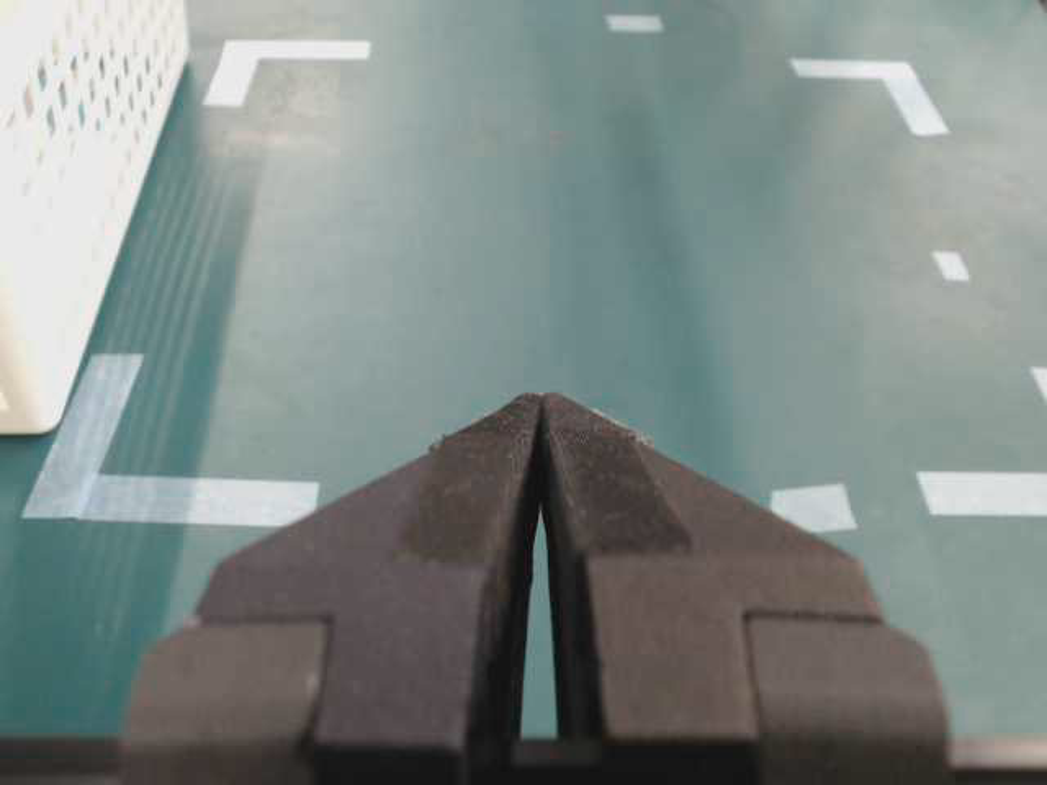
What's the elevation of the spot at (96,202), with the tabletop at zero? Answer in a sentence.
Its height is 3.4 cm.
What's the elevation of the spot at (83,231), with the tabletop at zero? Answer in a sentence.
It's 3.6 cm up.
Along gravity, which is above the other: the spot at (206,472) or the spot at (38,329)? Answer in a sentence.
It's the spot at (38,329).
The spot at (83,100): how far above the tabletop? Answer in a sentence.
Its height is 7.2 cm.
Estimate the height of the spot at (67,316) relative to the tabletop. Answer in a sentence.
It's 2.3 cm up.
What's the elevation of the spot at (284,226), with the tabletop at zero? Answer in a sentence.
Its height is 0.0 cm.
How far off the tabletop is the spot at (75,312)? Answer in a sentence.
It's 1.9 cm up.
